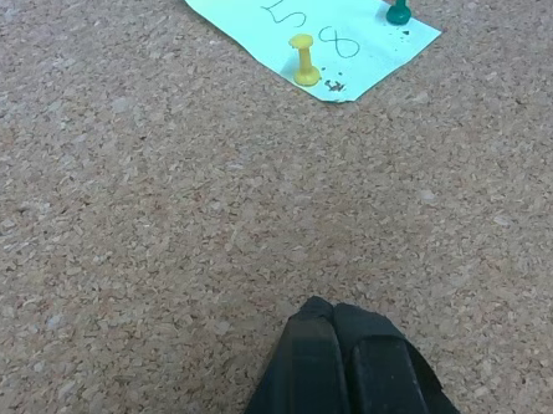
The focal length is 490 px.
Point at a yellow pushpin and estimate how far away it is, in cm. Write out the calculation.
Location: (307, 76)
Endpoints: (301, 33), (308, 85)
Size in the image = sqrt((308 - 301)^2 + (85 - 33)^2) = 52 px
Physical size: about 1.4 cm
Distance from the camera = focal length * physical size / size in the image = 490 * 1.4 / 52 = 13.2 cm
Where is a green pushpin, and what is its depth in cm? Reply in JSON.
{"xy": [398, 14], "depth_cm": 15.5}
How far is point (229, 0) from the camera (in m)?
0.159
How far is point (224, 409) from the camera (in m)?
0.096
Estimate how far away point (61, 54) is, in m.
0.144
